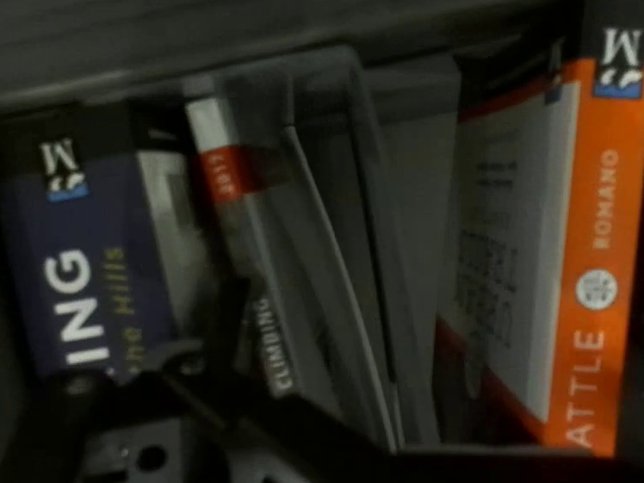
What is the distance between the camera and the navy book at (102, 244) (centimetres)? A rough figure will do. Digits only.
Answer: 14
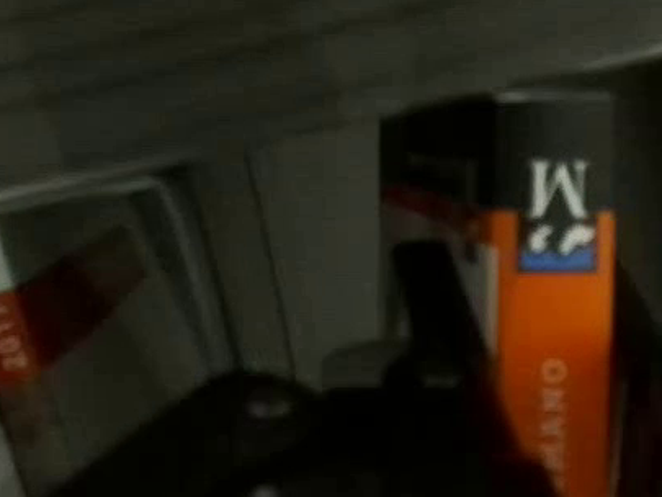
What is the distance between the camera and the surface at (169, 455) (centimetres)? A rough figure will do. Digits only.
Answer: 11
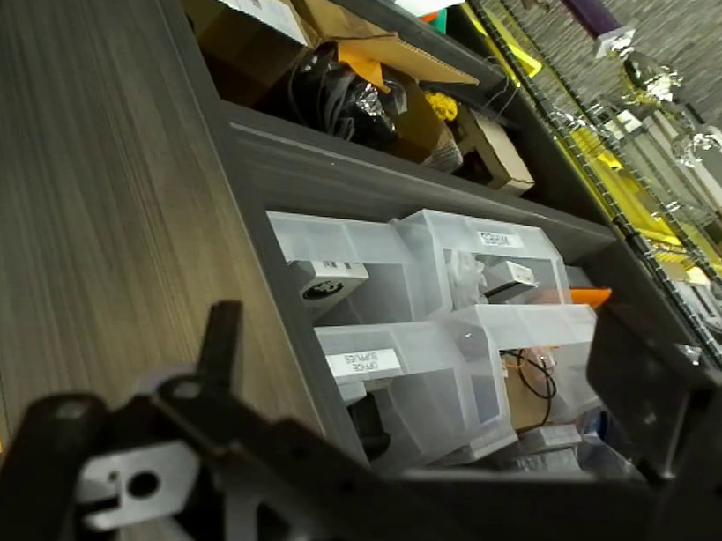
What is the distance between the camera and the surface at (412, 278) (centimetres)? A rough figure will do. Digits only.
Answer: 70
